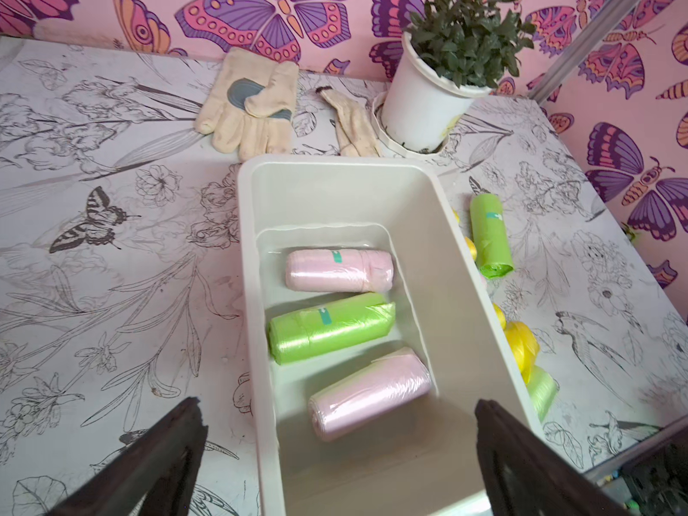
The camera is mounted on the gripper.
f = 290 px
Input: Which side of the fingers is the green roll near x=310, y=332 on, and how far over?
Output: 33 mm left.
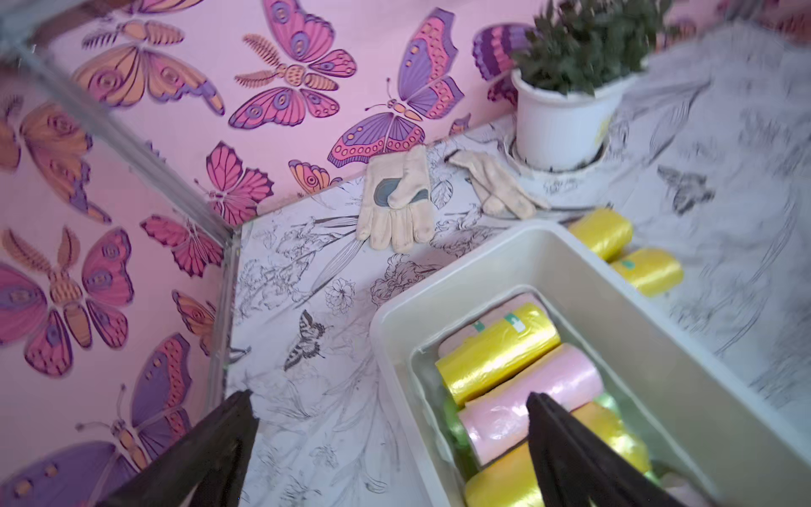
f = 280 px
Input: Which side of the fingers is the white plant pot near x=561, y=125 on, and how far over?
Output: 236 mm right.
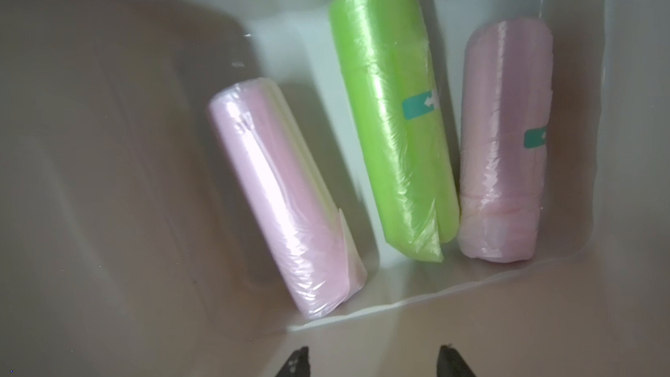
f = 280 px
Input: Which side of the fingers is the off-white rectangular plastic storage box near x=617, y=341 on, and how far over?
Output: 126 mm right.
